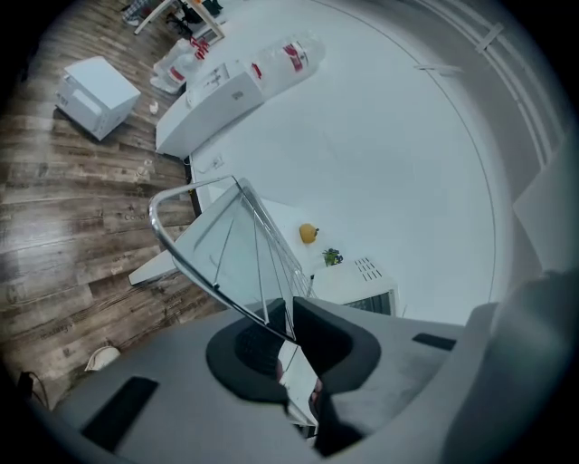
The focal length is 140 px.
[request] The spot at pixel [265, 116] and the spot at pixel [387, 229]: which is further from the camera?
[reply] spot at pixel [265, 116]
[request] Depth reading at the spot at pixel [192, 310], in meters? Digits only.
[reply] 0.674
[request] is the camera less than 0.2 m away from the spot at pixel [249, 323]
Reply YES or NO.
[reply] YES.
[request] What distance separates the spot at pixel [396, 221] from the camera, in meters? Digits only.
[reply] 0.608
